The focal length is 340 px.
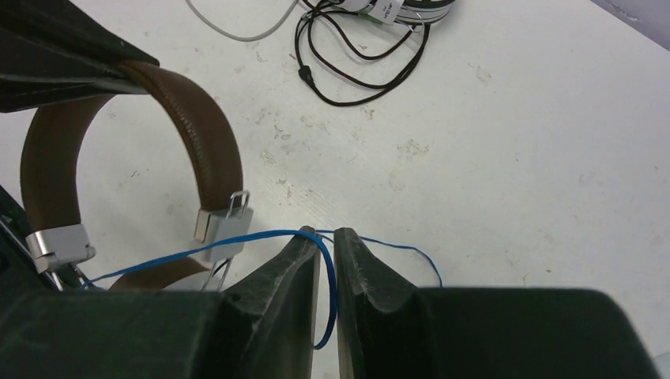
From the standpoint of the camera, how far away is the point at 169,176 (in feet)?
1.293

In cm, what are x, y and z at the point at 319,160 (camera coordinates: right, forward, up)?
(-1.5, 40.5, 3.3)

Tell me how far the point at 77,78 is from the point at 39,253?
0.123 metres

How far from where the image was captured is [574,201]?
1.315ft

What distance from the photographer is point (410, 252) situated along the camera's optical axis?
0.379m

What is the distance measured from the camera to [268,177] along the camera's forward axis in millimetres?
397

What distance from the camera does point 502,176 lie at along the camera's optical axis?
407mm

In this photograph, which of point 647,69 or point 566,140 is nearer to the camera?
point 566,140

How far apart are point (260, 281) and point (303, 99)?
0.368m

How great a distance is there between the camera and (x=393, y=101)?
0.428 m

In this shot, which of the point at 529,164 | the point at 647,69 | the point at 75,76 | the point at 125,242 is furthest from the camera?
the point at 647,69

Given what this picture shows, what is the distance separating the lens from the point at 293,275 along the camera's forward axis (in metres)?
0.087

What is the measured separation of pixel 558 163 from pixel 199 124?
41.9cm

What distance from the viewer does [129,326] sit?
3.1cm

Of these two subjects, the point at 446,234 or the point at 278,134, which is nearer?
the point at 446,234

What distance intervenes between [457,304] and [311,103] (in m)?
0.410

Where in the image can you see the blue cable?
[158,261]

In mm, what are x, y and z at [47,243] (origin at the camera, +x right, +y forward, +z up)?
(-179, 213, -34)
